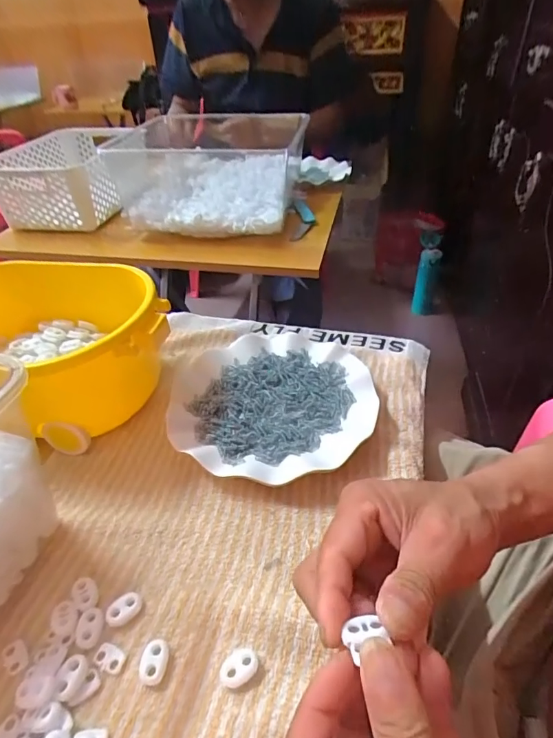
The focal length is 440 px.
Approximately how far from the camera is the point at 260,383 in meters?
0.425

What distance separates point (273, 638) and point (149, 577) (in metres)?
0.093

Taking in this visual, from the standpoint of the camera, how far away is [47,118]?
6.283 ft

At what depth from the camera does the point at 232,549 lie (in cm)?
31.1

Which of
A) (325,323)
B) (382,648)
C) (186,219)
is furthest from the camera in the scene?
(325,323)

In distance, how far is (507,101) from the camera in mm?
1050

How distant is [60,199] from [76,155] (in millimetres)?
316

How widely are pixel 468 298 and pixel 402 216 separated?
35.1cm

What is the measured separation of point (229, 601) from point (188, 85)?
138.3cm

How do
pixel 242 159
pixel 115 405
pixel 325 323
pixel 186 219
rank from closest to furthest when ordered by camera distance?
pixel 115 405, pixel 186 219, pixel 242 159, pixel 325 323

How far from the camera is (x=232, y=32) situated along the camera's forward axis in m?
1.031

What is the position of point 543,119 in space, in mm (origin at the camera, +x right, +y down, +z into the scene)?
(609, -569, 1005)

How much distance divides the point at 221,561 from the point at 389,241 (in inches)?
57.15

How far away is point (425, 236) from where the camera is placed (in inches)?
56.99

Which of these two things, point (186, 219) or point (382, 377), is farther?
point (186, 219)

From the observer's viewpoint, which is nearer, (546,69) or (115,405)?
(115,405)

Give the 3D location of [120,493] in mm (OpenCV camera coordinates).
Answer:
(-125, 100, 353)

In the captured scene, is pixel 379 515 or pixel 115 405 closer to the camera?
pixel 379 515

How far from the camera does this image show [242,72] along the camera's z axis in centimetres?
115.7

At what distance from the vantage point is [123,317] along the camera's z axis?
0.452 meters

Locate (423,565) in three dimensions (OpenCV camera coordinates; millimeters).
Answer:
(71, 95, 214)

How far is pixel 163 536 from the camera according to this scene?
0.318 meters

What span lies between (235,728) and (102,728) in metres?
0.072
